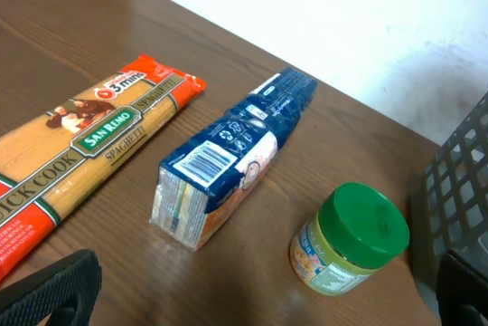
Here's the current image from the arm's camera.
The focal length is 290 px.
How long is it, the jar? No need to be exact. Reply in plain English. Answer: Roughly 10 centimetres at its longest.
